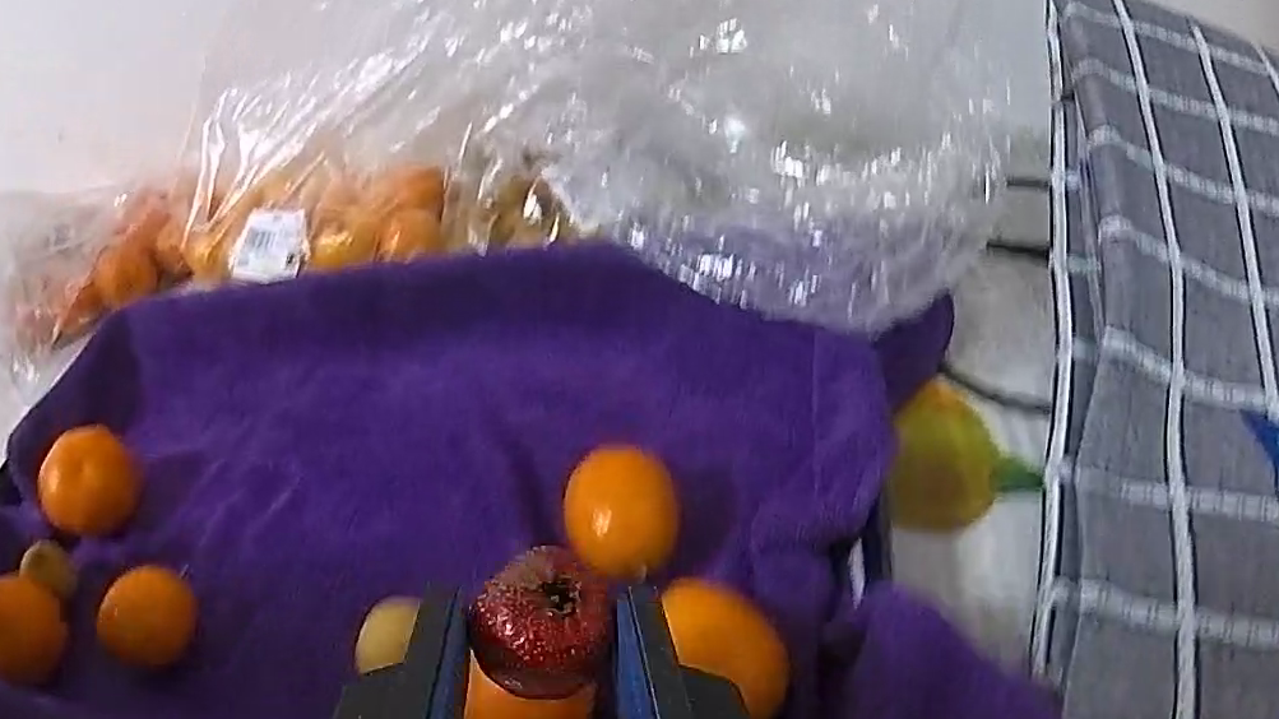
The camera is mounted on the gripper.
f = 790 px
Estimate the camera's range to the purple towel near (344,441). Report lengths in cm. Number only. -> 29
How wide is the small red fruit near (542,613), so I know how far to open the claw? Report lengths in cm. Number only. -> 2
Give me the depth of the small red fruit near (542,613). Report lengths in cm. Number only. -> 11
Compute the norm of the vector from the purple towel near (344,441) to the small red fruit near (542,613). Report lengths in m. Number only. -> 0.19
